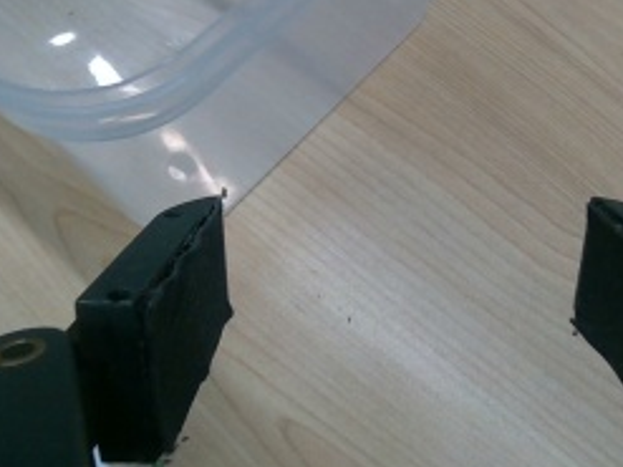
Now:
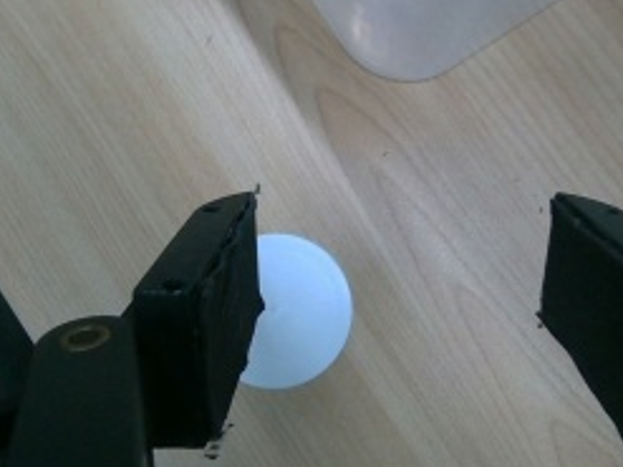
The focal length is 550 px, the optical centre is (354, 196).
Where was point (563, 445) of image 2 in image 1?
out of view
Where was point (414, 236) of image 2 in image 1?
[227, 380]
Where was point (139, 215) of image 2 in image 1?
out of view
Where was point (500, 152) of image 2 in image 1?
[296, 273]
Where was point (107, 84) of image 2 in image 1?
out of view
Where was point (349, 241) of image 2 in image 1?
hidden
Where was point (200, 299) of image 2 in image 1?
on the gripper
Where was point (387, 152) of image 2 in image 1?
hidden
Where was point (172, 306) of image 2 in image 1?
on the gripper
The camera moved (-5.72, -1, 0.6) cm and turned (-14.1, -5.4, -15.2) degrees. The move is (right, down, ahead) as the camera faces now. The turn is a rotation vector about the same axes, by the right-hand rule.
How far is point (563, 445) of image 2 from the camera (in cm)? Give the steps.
Same point in image 1: out of view, so can't triangulate
Depth by eye ≈ 19.5 cm
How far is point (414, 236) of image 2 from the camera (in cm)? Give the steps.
Same point in image 1: (227, 380)
Lens distortion: small
Without the rotation = (227, 380) rotated by (14.1, 5.4, 15.2) degrees = (261, 208)
Shift in x = 261 - 414 = -153 px
Pixels from centre = 261 - 354 = -93 px
Depth = (focal length · move right - pixels from centre · move ahead) / shift = (550 · (-5.72) - (-93) · 0.6) / (-153) = (-3146 - (-55.8)) / (-153) = -3090.2 / (-153) = 20.2 cm
